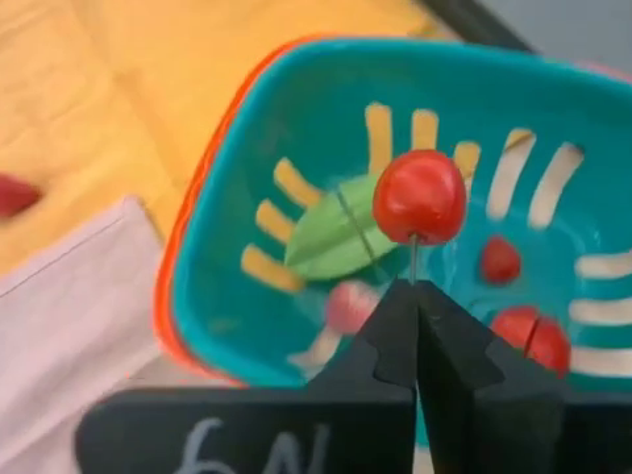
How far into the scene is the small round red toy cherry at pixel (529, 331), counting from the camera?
21 centimeters

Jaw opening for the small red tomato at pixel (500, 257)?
2 centimeters

